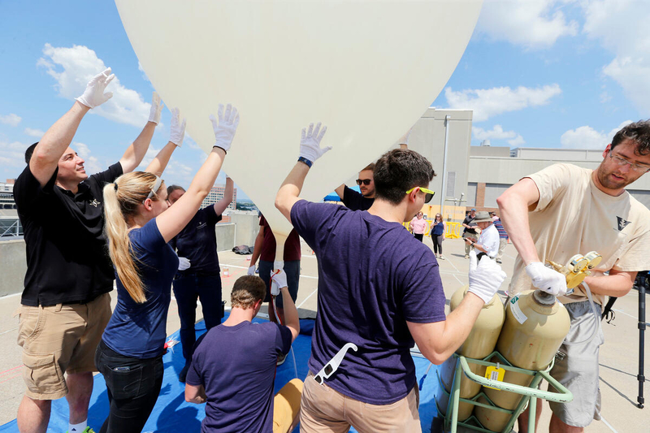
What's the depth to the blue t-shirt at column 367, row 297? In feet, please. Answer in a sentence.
From the lens, the blue t-shirt at column 367, row 297 is about 3.7 feet away.
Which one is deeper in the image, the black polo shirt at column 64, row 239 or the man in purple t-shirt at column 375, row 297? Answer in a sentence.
Checking the man in purple t-shirt at column 375, row 297 against the black polo shirt at column 64, row 239, the farther from the camera turns out to be the black polo shirt.
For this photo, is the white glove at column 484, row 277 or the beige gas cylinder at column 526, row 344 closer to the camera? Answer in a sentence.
Of the white glove at column 484, row 277 and the beige gas cylinder at column 526, row 344, the camera is closer to the white glove.
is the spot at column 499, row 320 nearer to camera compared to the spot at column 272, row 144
Yes.
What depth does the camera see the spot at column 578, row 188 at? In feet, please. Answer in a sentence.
The spot at column 578, row 188 lies at roughly 4.8 feet from the camera.
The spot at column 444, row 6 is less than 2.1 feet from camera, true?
No.
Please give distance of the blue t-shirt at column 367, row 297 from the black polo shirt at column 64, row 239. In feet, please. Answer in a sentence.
The distance of the blue t-shirt at column 367, row 297 from the black polo shirt at column 64, row 239 is about 4.5 feet.
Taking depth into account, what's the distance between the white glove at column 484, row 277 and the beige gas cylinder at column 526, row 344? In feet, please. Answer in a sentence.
The 3D distance between the white glove at column 484, row 277 and the beige gas cylinder at column 526, row 344 comes to 1.4 feet.
